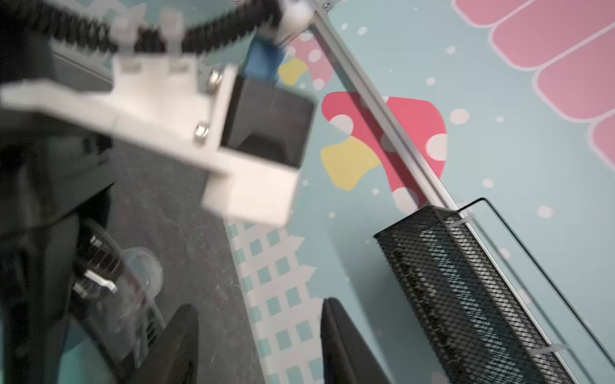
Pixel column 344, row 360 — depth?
78 mm
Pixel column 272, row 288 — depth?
678 mm
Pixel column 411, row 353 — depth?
557 mm
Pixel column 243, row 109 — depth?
91 mm
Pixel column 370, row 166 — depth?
635 mm
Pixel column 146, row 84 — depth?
84 mm
